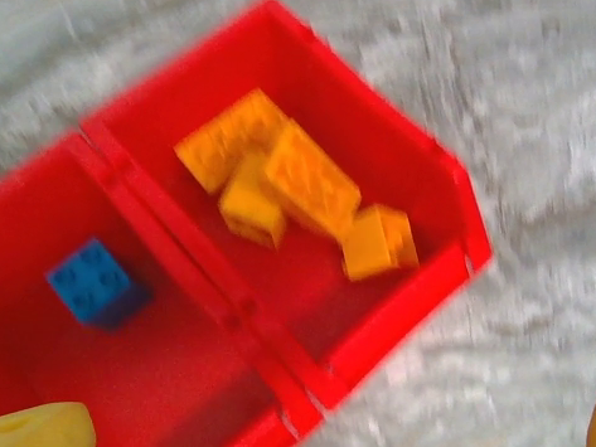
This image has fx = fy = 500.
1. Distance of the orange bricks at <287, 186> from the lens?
252mm
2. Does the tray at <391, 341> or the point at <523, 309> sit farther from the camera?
the point at <523, 309>
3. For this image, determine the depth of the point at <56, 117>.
337mm
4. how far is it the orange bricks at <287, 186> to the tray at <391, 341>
93mm
